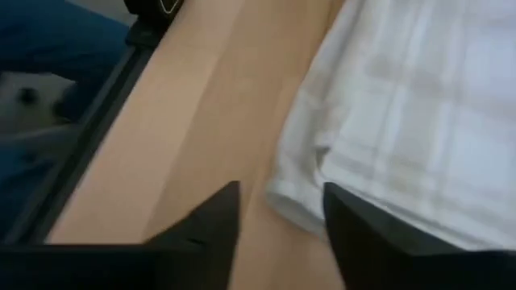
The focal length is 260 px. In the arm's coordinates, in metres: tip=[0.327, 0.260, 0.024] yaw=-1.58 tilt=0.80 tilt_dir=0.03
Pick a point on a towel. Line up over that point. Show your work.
Towel: at (400, 127)
Going straight down, the gripper lands at: (282, 207)
Gap right in the picture ≈ 0.072 m
Gap up in the picture ≈ 0.048 m
Picture right, in the arm's axes = (cos(yaw), sin(yaw)) = (cos(-1.58), sin(-1.58)) = (-0.009, -1.000)
Picture up, in the arm's axes = (-sin(yaw), cos(yaw)) = (1.000, -0.009)
Move = gap right × picture right + gap up × picture up = 0.072 × (-0.009, -1.000) + 0.048 × (1.000, -0.009) = (0.047, -0.072) m
Target = tip + move = (0.327, 0.260) + (0.047, -0.072) = (0.374, 0.188) m
Length of the move = √(0.047² + (-0.072)²) = 0.086 m
Lined up before moving (within 0.02 m)? 0.086 ≥ 0.02, so no
